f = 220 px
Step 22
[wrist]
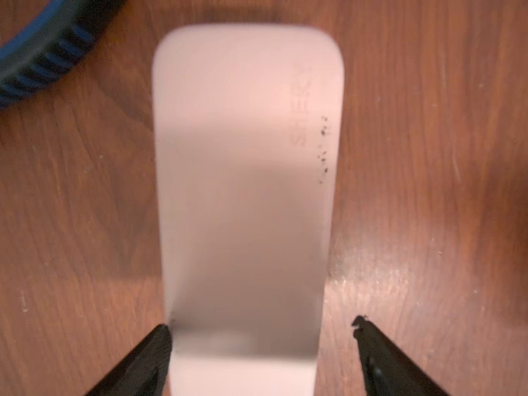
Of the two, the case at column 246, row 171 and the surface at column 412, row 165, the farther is the surface at column 412, row 165.
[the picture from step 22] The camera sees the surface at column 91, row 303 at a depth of 12.9 centimeters.
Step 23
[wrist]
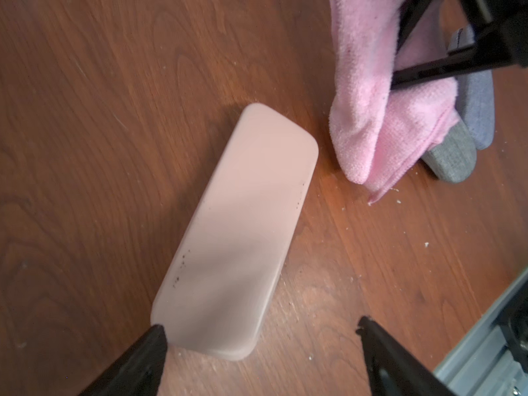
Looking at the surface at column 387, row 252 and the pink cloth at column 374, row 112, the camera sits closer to the pink cloth at column 374, row 112.
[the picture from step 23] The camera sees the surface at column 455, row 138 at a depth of 23.4 centimeters.
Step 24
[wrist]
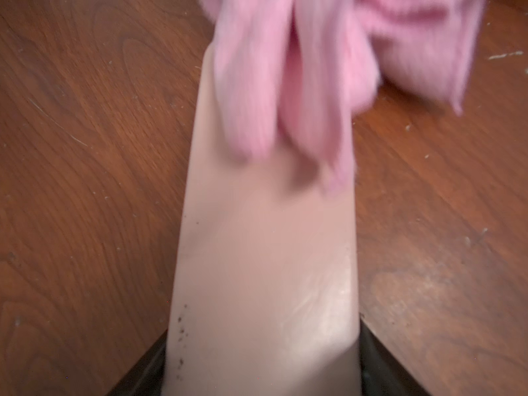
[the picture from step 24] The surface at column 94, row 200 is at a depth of 13.1 centimeters.
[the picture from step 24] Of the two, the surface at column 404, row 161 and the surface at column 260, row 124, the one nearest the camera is the surface at column 260, row 124.
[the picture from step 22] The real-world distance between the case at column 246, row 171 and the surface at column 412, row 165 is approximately 8.4 centimeters.
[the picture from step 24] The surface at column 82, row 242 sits 12.6 centimeters from the camera.
